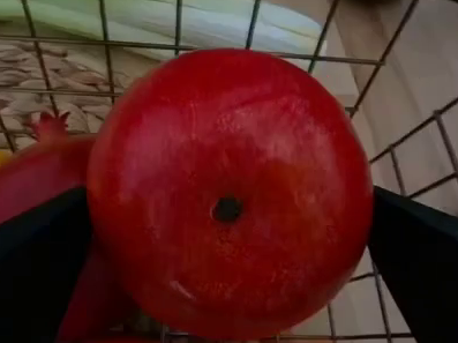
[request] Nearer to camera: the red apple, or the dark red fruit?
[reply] Pretty sure it's the red apple.
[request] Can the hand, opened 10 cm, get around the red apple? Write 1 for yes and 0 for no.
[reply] 1
